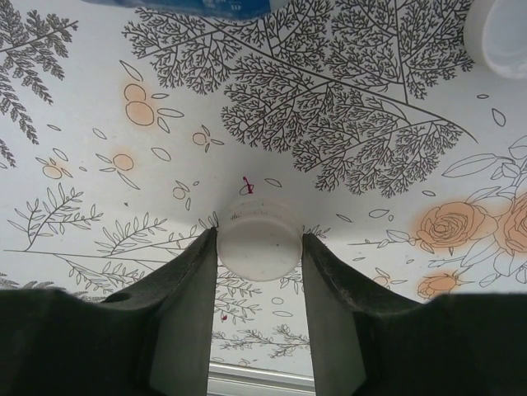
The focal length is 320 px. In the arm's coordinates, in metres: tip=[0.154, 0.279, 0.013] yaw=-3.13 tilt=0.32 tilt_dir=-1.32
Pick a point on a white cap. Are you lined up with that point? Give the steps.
White cap: at (257, 232)
Spot straight below the gripper: (261, 238)
Offset right in the picture ~ 0.000 m
Offset up in the picture ~ 0.014 m
Picture right, in the arm's axes = (cos(yaw), sin(yaw)) = (cos(-3.13), sin(-3.13)) = (-1.000, -0.012)
Picture up, in the arm's axes = (-sin(yaw), cos(yaw)) = (0.012, -1.000)
Move = offset right * picture right + offset up * picture up = 0.000 * (-1.000, -0.012) + 0.014 * (0.012, -1.000) = (0.000, -0.014) m
Goal = tip + move = (0.154, 0.279) + (0.000, -0.014) = (0.154, 0.265) m
Distance to move = sqrt(0.000**2 + (-0.014)**2) = 0.014 m
Lined up (within 0.02 m)? 0.014 < 0.02, so yes
